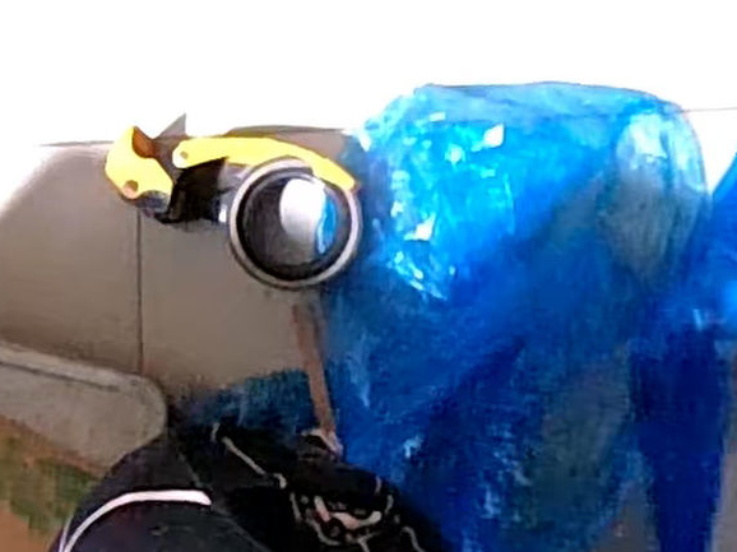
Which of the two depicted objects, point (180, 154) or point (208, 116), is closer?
point (180, 154)

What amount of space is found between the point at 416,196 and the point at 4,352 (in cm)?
28.0

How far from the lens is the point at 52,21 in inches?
27.53

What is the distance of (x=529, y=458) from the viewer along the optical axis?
2.143 feet

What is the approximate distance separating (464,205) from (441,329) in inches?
3.27

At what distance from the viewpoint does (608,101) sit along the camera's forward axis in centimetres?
69.1

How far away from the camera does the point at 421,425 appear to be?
2.133 ft

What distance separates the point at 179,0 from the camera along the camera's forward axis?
27.54 inches

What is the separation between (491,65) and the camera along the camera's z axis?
0.719 m

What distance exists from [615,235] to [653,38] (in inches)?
5.99

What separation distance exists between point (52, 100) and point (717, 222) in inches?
18.23

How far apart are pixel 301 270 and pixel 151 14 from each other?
22.5 cm

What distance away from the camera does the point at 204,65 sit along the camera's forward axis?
2.298 ft

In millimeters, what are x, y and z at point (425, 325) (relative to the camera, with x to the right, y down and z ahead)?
(36, 32, 655)

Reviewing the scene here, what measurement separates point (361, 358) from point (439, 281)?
0.072 m

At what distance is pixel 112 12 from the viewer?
701 mm

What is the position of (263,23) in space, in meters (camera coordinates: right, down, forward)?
(-0.076, -0.181, 0.705)

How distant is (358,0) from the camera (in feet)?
2.322

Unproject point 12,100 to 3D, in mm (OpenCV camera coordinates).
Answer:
(-259, -128, 699)
